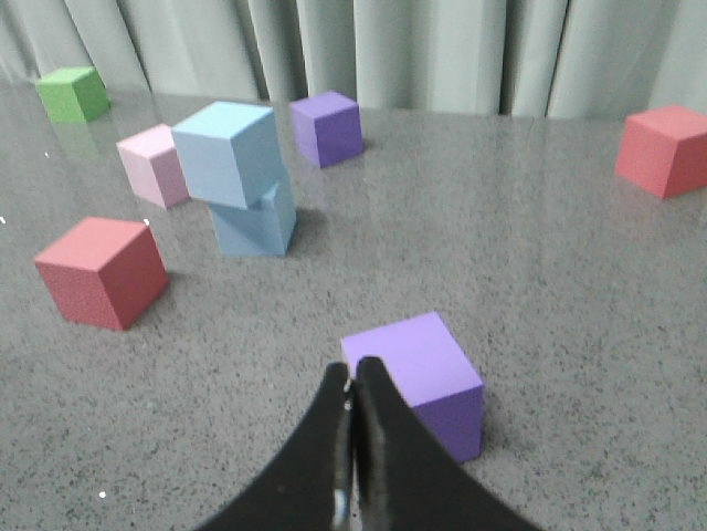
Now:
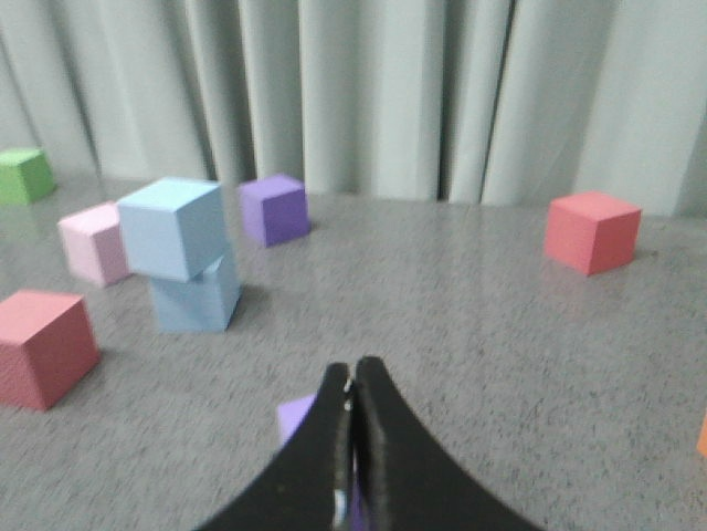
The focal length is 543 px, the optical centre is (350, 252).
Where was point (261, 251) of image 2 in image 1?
[315, 172]
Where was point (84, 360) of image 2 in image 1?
[154, 283]
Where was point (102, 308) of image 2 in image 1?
[166, 230]
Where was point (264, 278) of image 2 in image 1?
[320, 201]
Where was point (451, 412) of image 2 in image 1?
[511, 342]
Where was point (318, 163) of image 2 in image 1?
[372, 75]
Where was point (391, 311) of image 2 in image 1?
[450, 237]
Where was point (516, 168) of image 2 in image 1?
[588, 78]
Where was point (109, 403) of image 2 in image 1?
[181, 325]
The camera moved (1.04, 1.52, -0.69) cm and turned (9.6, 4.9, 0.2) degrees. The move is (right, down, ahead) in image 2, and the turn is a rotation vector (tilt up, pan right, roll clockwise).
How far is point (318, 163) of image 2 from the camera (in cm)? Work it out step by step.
Match in image 1: (372, 75)
Lens distortion: small
Without the rotation = (372, 75) rotated by (-9.6, -4.9, -0.2) degrees = (325, 171)
Disparity in y = 171 - 163 = 8 px, too small to triangulate
Estimated depth ≈ 78.7 cm
